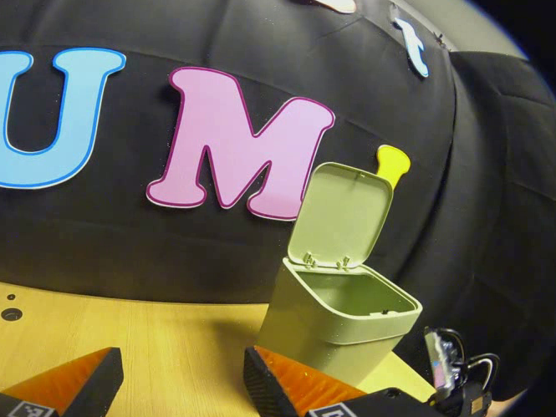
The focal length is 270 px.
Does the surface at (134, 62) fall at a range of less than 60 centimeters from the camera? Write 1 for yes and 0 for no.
1

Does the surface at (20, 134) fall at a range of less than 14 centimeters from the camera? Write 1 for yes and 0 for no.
0

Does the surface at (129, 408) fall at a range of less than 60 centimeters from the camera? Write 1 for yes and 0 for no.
1

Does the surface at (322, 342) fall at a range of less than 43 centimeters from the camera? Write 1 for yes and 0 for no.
1

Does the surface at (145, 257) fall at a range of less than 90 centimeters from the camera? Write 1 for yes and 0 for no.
1

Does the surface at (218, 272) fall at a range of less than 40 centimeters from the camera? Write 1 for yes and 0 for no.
0

